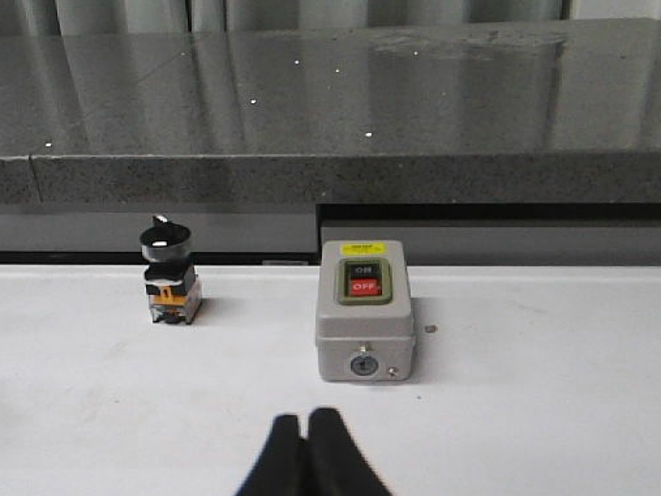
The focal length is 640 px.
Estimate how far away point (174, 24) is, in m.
1.026
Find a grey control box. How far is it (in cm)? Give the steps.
Location: (364, 307)
Edges: (317, 310), (411, 310)
Apparent size = 411 - 317 = 94 px
Physical size ≈ 5.4 cm
Depth = focal length * physical size / apparent size = 640 * 5.4 / 94 = 36.8 cm
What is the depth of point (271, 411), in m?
0.376
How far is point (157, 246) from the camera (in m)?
0.430
